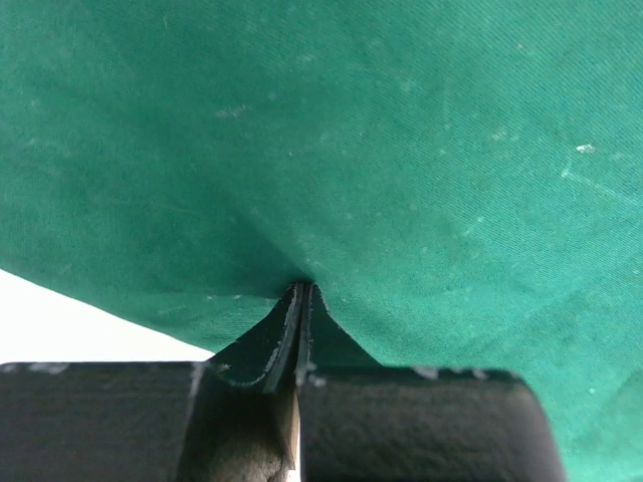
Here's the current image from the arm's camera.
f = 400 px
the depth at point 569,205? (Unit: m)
0.13 metres
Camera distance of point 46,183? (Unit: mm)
101 millimetres
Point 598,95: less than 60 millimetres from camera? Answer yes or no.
no
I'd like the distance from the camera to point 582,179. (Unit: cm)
12 centimetres
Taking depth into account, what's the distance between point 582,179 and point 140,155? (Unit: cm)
13 centimetres
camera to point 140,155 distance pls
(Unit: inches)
4 inches
